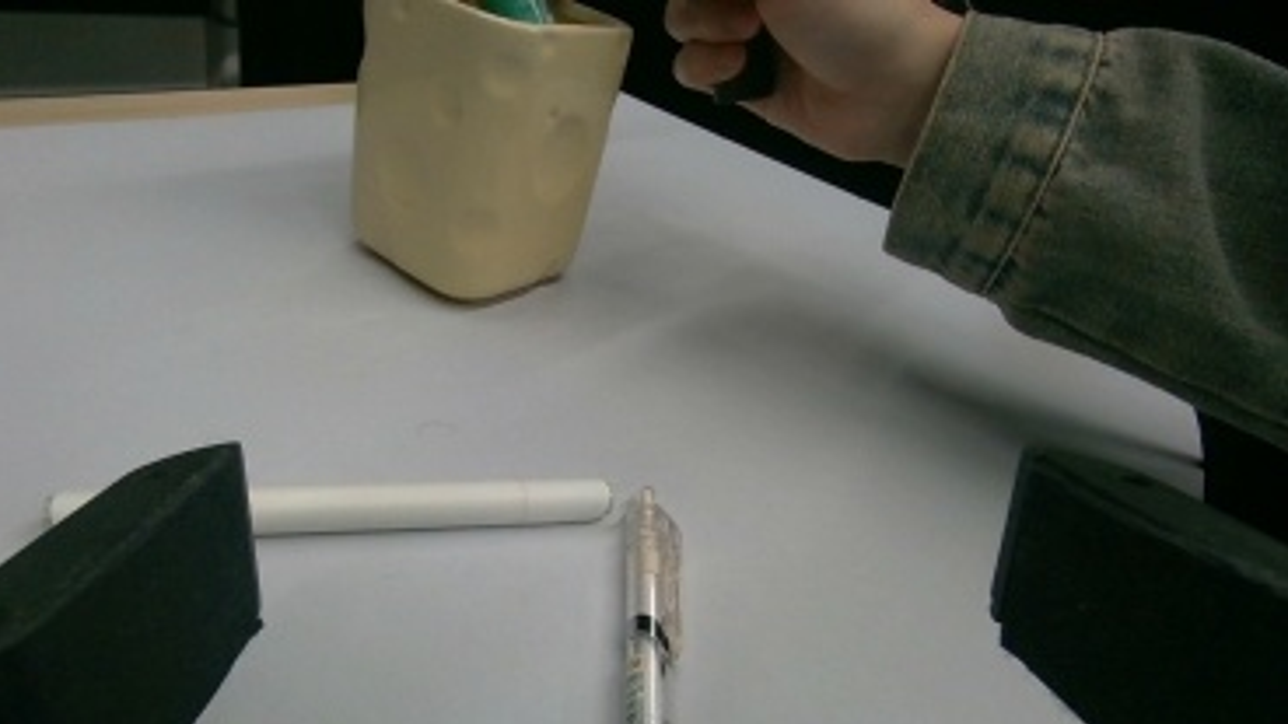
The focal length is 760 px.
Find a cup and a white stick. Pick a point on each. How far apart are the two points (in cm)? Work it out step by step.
Cup: pixel (488, 92), depth ≈ 26.3 cm
White stick: pixel (488, 501), depth ≈ 22.0 cm
Offset in the image plane ≈ 13.7 cm
Depth offset = 26.3 - 22.0 = 4.3 cm
Total distance = √(offset in the image plane² + depth offset²) = √(13.7² + 4.3²) = 14.4 cm
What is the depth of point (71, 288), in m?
0.268
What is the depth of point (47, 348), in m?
0.241
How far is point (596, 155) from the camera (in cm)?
31.5
